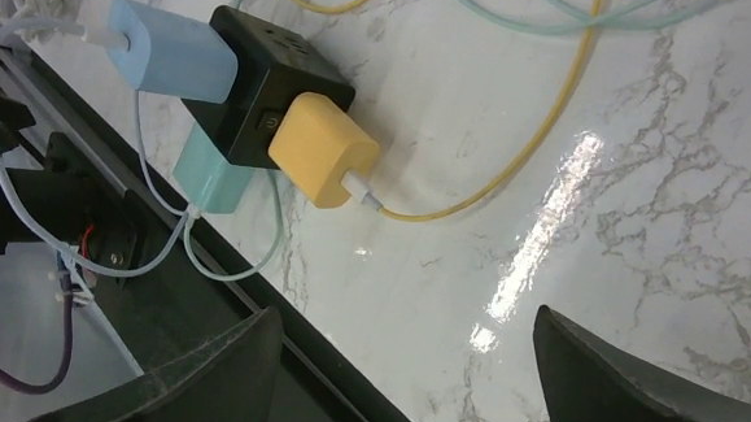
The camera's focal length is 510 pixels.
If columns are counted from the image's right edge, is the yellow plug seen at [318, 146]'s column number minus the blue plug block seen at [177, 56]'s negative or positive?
negative
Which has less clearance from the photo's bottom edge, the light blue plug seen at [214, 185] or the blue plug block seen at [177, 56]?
the light blue plug
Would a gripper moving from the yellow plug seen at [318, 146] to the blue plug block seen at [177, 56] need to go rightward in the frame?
no
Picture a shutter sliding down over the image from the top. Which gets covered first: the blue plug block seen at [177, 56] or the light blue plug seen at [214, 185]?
the blue plug block
